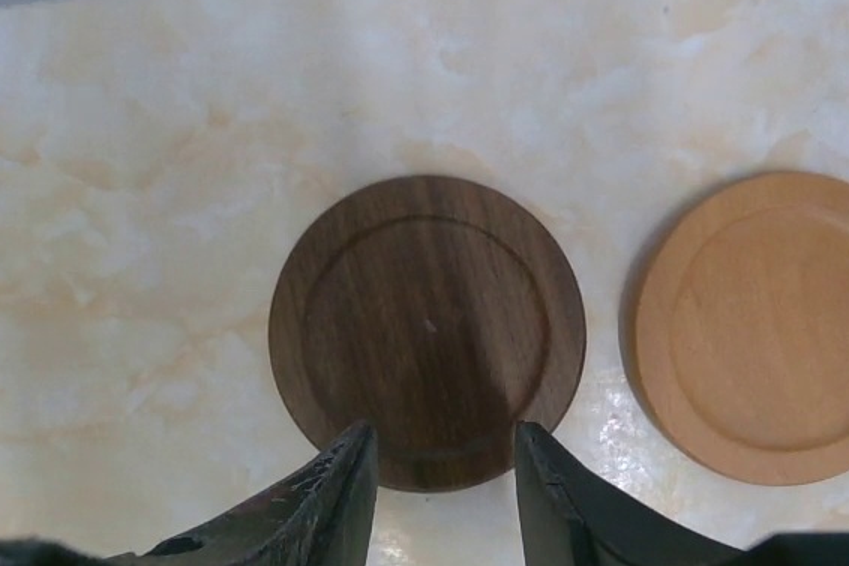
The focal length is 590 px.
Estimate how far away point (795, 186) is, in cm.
16.4
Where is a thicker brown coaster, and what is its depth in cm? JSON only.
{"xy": [426, 319], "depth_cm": 16.7}
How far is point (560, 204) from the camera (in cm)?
17.0
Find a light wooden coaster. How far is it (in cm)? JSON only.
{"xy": [786, 311], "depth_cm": 16.7}
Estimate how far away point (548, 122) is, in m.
0.168
